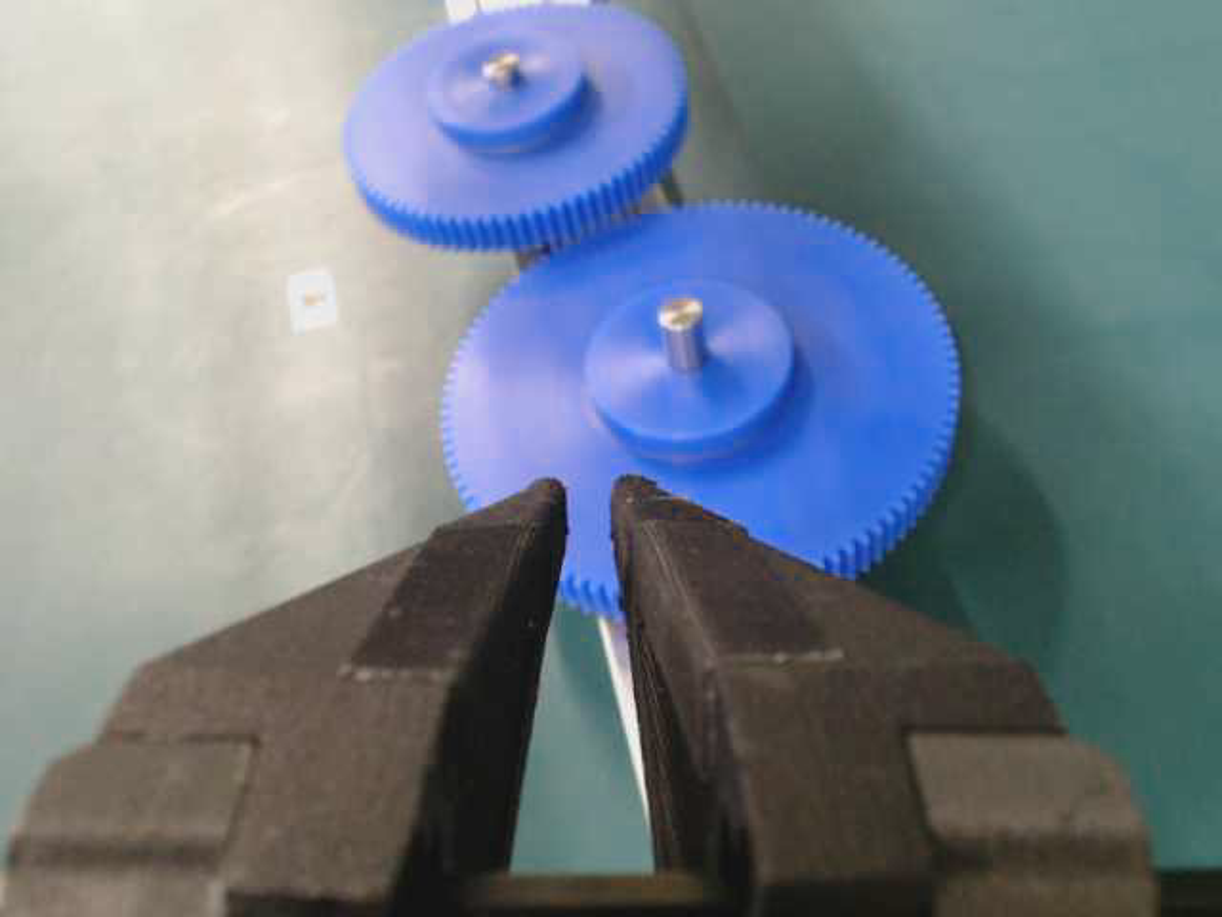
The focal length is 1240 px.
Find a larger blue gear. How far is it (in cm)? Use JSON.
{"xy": [812, 428], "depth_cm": 33.8}
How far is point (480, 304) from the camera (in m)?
0.459
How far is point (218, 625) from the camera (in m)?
0.397
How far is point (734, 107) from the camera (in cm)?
49.8
